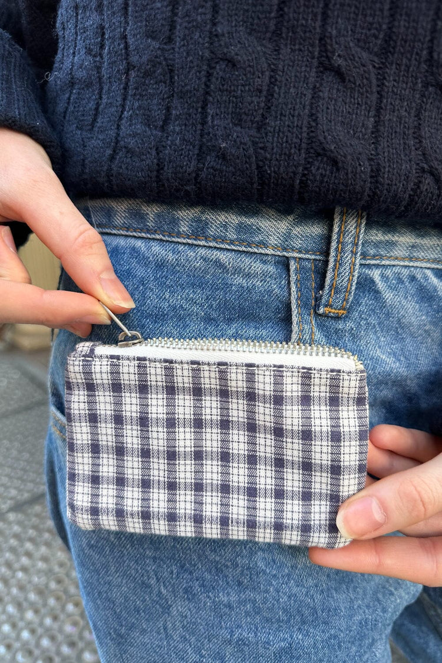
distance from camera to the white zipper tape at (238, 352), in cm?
21.3 centimetres.

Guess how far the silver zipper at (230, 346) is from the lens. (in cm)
Depth: 21.8 centimetres.

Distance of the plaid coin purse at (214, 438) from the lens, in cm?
It's roughly 22.2 centimetres from the lens.

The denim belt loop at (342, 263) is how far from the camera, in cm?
I'd estimate 22.3 centimetres.

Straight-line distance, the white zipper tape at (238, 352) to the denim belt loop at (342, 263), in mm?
It comes to 60 millimetres.

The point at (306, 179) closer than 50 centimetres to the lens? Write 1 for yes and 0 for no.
1

